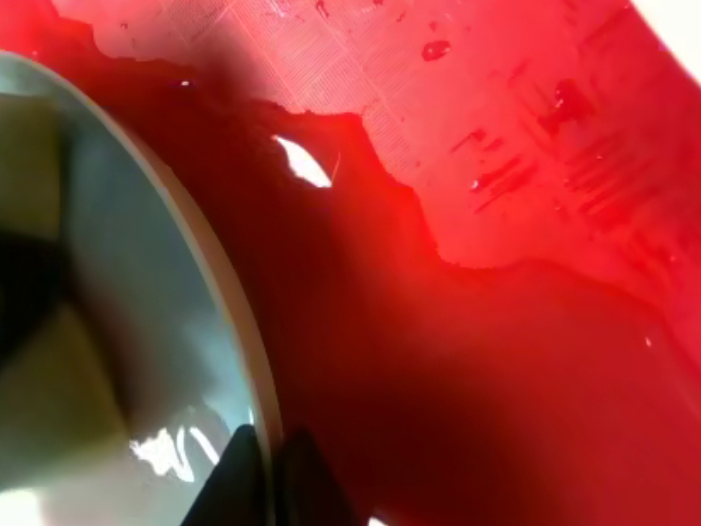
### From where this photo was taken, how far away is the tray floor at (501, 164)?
Around 8.8 centimetres.

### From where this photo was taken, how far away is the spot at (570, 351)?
Around 8.6 centimetres.

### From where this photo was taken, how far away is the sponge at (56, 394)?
Around 11.0 centimetres.

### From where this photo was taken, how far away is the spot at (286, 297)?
Around 10.5 centimetres.

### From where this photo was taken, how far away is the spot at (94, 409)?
Around 11.2 centimetres.

